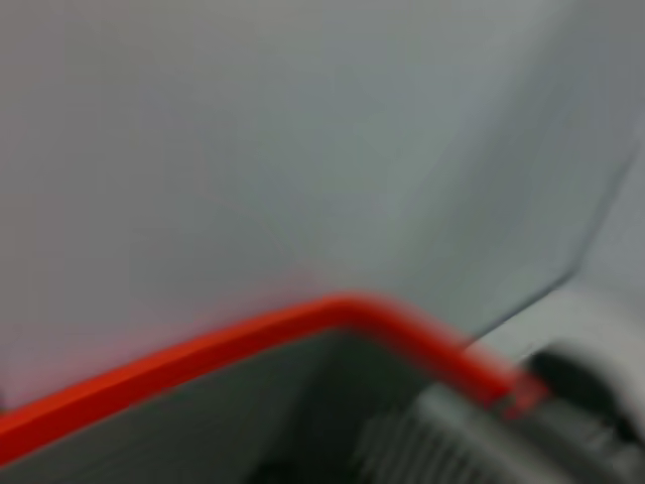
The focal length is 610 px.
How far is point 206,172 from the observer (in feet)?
0.97

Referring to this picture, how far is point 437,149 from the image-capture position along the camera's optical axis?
421 mm

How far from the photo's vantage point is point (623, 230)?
845 millimetres

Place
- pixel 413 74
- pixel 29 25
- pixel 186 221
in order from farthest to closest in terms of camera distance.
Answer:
pixel 413 74 → pixel 186 221 → pixel 29 25

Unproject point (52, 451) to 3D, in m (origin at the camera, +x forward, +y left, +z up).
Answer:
(0.290, 0.123, -0.096)

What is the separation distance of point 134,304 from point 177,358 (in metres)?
0.04

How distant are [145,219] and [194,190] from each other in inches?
1.07

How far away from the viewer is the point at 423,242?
0.48m

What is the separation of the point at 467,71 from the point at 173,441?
292 millimetres

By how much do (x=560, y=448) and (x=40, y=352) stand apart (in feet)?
0.91

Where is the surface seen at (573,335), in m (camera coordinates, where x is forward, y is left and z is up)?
(0.720, -0.300, -0.104)

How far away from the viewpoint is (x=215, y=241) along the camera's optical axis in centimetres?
32.1

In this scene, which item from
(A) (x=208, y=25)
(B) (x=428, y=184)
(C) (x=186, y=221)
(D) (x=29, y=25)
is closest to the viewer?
(D) (x=29, y=25)

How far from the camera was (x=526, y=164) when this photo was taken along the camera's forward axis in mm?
539

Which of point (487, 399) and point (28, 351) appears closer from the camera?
point (28, 351)

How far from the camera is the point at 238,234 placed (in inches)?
12.99

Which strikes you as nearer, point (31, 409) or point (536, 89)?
point (31, 409)

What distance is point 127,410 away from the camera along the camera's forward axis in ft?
1.03

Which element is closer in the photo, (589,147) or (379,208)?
(379,208)

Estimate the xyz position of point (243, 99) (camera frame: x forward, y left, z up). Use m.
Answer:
(0.289, 0.034, 0.069)

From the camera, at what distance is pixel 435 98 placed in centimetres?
39.1

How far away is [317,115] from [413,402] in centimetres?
20.8

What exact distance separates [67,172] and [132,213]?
1.49 inches
